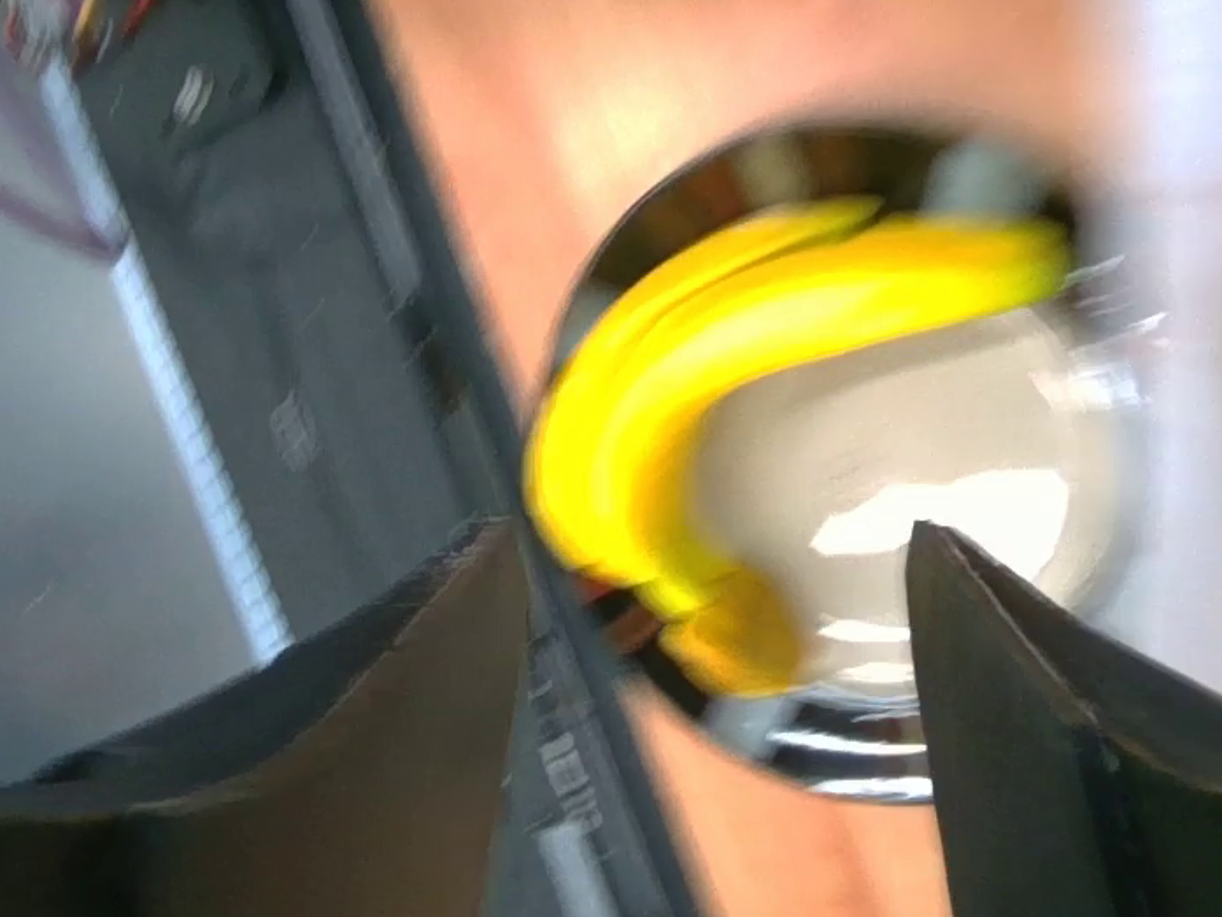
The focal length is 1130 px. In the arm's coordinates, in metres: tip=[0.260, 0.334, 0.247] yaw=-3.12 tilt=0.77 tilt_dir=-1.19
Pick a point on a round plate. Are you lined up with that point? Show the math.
Round plate: at (902, 469)
Where the gripper would land, going straight down: (951, 343)
Offset right in the picture ≈ -0.015 m
Offset up in the picture ≈ -0.043 m
Picture right, in the arm's axes = (cos(yaw), sin(yaw)) = (cos(-3.12), sin(-3.12)) = (-1.000, -0.022)
Picture up, in the arm's axes = (-sin(yaw), cos(yaw)) = (0.022, -1.000)
Move = offset right × picture right + offset up × picture up = -0.015 × (-1.000, -0.022) + (-0.043) × (0.022, -1.000) = (0.014, 0.043) m
Target = tip + move = (0.260, 0.334) + (0.014, 0.043) = (0.274, 0.377) m
Length of the move = √(0.014² + 0.043²) = 0.045 m
Lined up (within 0.02 m)? 0.045 ≥ 0.02, so no
